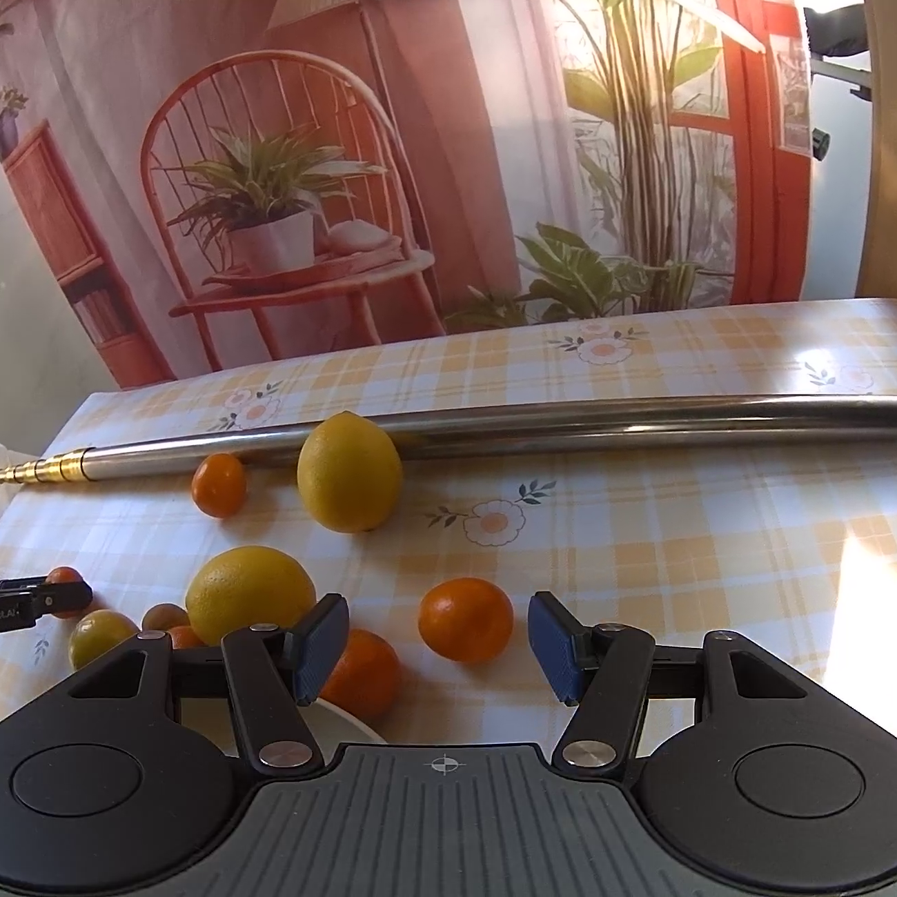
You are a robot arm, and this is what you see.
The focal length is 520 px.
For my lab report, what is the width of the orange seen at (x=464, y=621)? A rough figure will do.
4 cm

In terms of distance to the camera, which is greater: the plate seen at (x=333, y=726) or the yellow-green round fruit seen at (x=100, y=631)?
The yellow-green round fruit

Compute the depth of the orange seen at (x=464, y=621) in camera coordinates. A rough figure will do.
19 cm

